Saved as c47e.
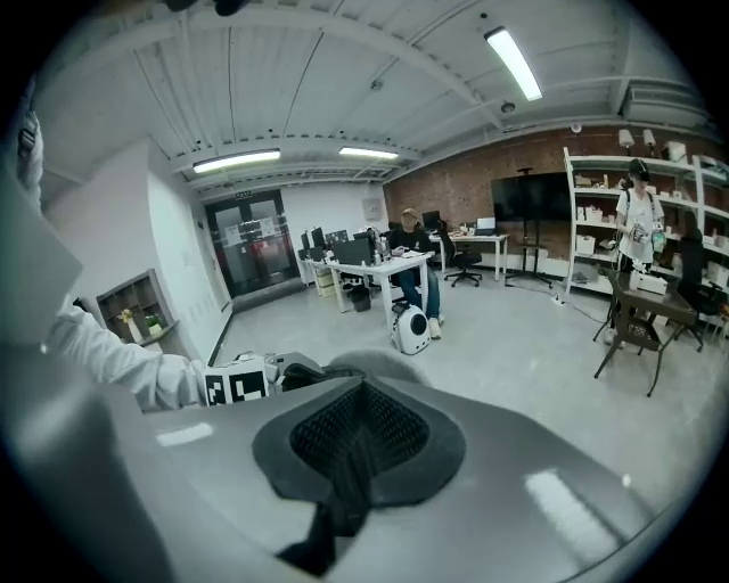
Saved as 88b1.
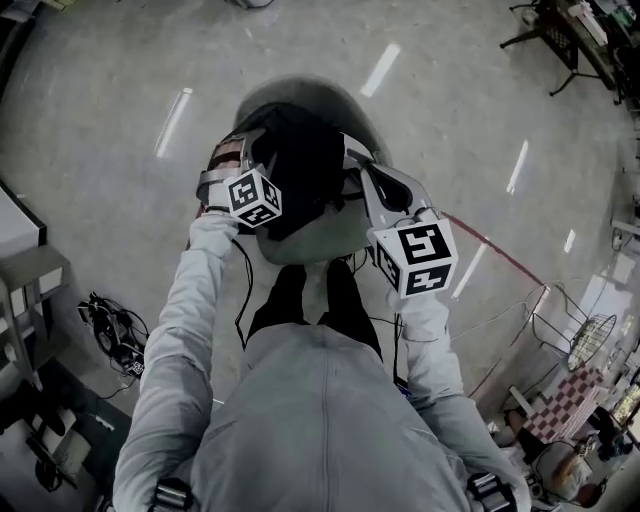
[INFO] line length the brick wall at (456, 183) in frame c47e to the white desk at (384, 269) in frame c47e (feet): 10.5
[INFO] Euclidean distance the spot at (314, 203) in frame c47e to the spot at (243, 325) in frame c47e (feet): 11.0
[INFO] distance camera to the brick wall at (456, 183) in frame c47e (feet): 10.0
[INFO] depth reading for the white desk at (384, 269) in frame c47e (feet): 4.6
